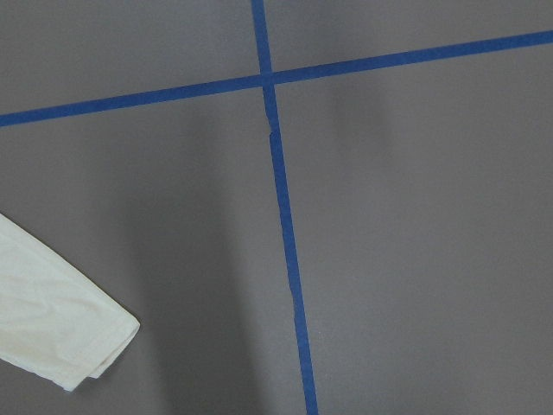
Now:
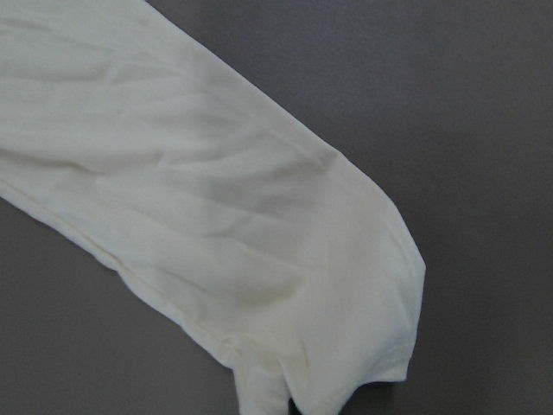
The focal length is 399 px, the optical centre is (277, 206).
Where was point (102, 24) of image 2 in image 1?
out of view
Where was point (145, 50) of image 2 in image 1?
out of view
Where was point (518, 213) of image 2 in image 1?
[139, 250]
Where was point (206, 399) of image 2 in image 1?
out of view
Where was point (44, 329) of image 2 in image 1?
out of view
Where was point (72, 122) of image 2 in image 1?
out of view
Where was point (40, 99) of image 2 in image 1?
out of view
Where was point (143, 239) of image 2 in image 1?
out of view
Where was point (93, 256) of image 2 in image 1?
out of view
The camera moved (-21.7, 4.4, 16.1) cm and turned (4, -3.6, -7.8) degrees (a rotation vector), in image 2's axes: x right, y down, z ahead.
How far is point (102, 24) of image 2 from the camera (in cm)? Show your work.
In image 1: out of view, so can't triangulate
Depth ≈ 21.1 cm
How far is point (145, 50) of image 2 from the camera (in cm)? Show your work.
In image 1: out of view, so can't triangulate
Depth ≈ 20.9 cm
